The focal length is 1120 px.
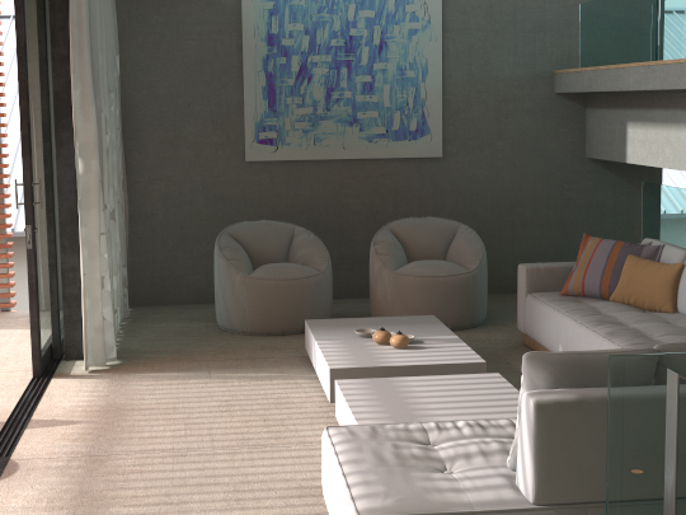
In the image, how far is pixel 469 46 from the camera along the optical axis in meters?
9.76

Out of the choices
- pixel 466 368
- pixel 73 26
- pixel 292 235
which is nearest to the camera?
pixel 466 368

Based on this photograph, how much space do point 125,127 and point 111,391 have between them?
10.8 feet

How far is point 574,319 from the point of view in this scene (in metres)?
6.84

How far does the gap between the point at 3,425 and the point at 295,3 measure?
4.75m

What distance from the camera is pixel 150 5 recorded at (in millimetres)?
9372

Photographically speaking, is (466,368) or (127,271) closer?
(466,368)

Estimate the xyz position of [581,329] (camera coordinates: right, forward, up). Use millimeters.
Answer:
(1408, 6676, -428)

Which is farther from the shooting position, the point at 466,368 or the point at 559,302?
the point at 559,302

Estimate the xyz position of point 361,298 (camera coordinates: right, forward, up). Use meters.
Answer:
(0.16, 9.95, -0.36)

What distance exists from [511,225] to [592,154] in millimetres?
938

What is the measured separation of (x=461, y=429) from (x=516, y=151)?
5713 millimetres

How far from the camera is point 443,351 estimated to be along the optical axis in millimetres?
6677

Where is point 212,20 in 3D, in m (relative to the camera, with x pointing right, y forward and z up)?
(-1.10, 9.46, 2.00)

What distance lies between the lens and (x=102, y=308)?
738 centimetres

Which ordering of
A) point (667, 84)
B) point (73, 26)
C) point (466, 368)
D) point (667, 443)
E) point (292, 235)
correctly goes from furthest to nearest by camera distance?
point (292, 235)
point (667, 84)
point (73, 26)
point (466, 368)
point (667, 443)

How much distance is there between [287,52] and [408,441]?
5716mm

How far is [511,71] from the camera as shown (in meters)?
9.84

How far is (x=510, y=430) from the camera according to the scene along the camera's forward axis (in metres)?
4.57

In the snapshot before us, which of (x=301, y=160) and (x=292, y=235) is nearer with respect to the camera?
(x=292, y=235)

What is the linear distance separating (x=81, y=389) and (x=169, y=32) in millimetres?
3718

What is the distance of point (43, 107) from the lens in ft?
24.4

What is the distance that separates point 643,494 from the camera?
3377 millimetres
